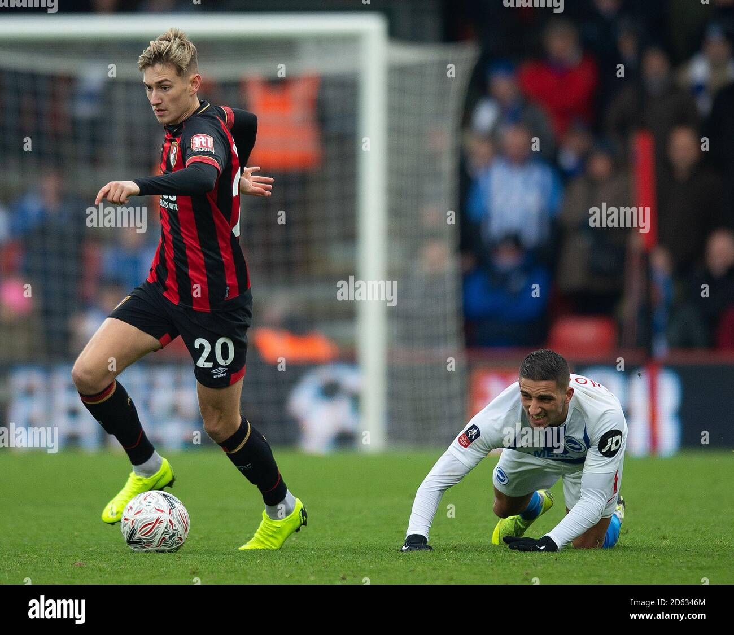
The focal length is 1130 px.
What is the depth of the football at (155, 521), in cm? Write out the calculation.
Edges: (120, 521), (189, 521)
True size ≈ 32.4 cm
Size in pixels = 189 - 120 = 69 px
Depth = focal length × true size / size in pixels = 1130 × 32.4 / 69 = 530.6 cm
